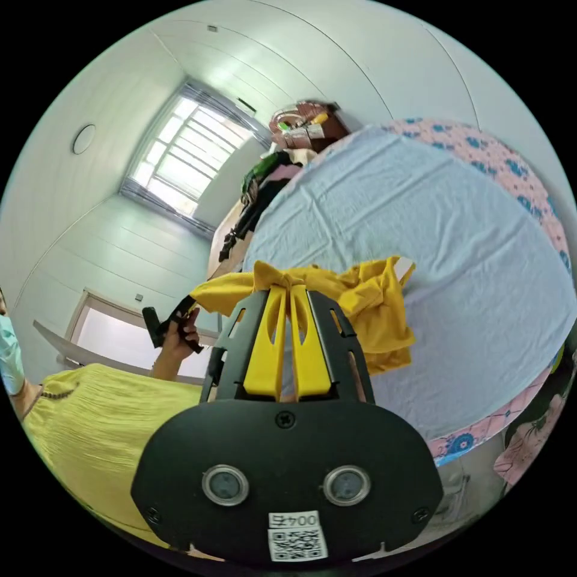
<question>How far is the point at (428, 261) from where the picture was taken? Tell me briefly.</question>
<answer>0.29 m or so.</answer>
<question>Please give distance of the point at (172, 265) from the point at (428, 261). Tell me briefly.</question>
<answer>Somewhere around 3.29 m.</answer>
<question>In three-dimensional space, how far apart are the point at (215, 165) and the point at (302, 229)? Tell me briefly.</question>
<answer>About 3.44 m.</answer>
<question>Estimate how far from the lens the point at (319, 343) is. Tell me briefly.</question>
<answer>About 0.08 m.</answer>
<question>How much distance lies between the point at (319, 343) and the point at (187, 157), point to point? Tell me briefly.</question>
<answer>4.11 m or so.</answer>
<question>depth check: the point at (302, 229) vs the point at (215, 165), which is farther
Answer in a sentence.</question>
<answer>My answer is the point at (215, 165).</answer>
<question>So how far away from us is the point at (172, 265) in this picture? Tell me briefly.</question>
<answer>Roughly 2.52 m.</answer>
<question>depth of the point at (187, 157)
Tell me briefly.</question>
<answer>About 2.31 m.</answer>
